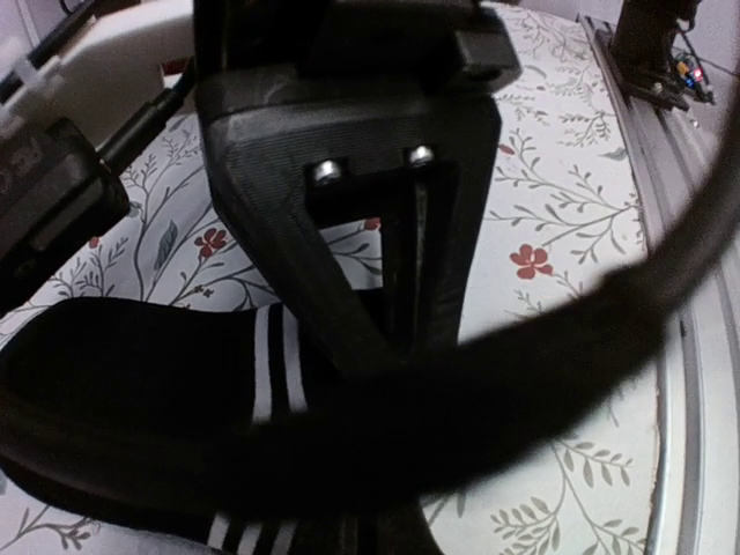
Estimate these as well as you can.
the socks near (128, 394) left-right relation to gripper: left
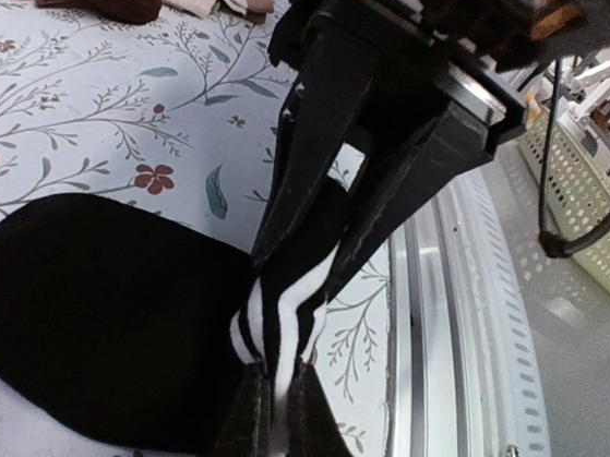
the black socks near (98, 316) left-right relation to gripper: left
